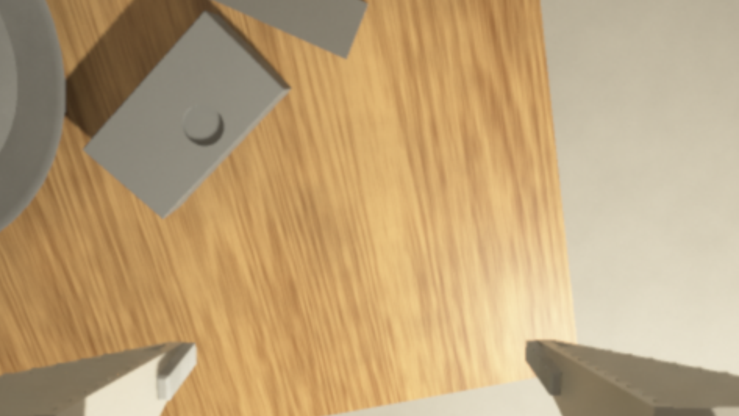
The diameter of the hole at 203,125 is 2.0 centimeters.
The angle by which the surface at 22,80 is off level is 21 deg.
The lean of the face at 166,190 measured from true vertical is 90 deg.
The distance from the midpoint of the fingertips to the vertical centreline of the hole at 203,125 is 8.8 centimeters.
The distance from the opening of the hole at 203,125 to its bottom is 0.3 centimeters.
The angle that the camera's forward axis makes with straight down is 15 deg.
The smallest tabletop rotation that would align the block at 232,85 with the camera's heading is 44 deg.
